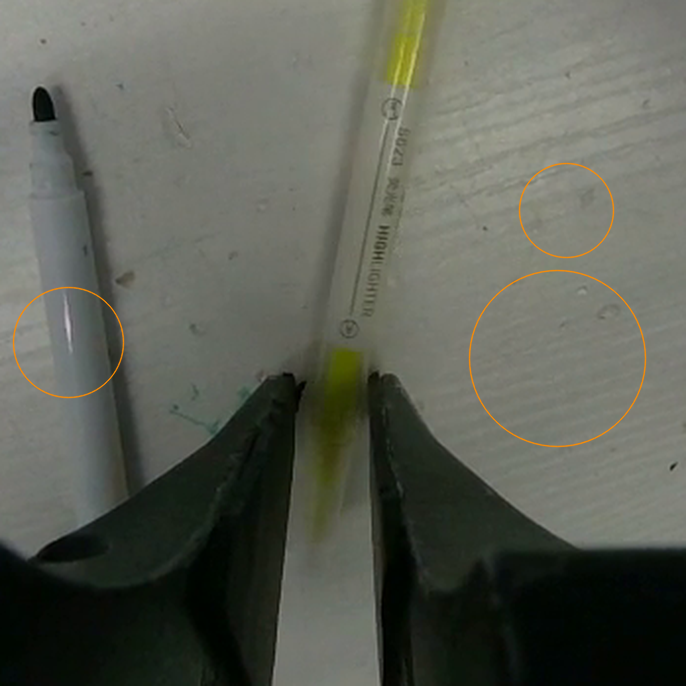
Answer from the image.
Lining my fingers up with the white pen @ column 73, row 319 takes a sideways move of 0.05 meters left.
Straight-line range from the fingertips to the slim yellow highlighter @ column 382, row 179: 0.04 meters.
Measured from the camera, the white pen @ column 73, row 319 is 0.14 meters away.
